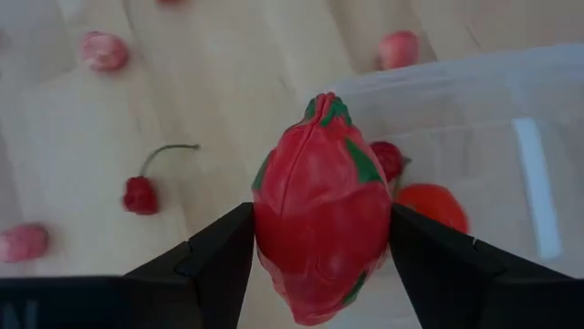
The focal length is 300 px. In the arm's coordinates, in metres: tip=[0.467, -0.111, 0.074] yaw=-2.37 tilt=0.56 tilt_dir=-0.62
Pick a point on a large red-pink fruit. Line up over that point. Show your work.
Large red-pink fruit: pixel (321, 247)
Going straight down, the gripper lands at: (321, 218)
Gap right in the picture: about 0.001 m
Gap up in the picture: about -0.008 m
Picture right, in the arm's axes = (cos(yaw), sin(yaw)) = (cos(-2.37), sin(-2.37)) = (-0.717, -0.697)
Picture up, in the arm's axes = (-sin(yaw), cos(yaw)) = (0.697, -0.717)
Move = gap right * picture right + gap up * picture up = 0.001 * (-0.717, -0.697) + (-0.008) * (0.697, -0.717) = (-0.006, 0.005) m
Goal = tip + move = (0.467, -0.111) + (-0.006, 0.005) = (0.461, -0.106) m
Distance to move = sqrt((-0.006)^2 + 0.005^2) = 0.008 m
Lined up to begin with (within 0.02 m)? 0.008 < 0.02, so yes
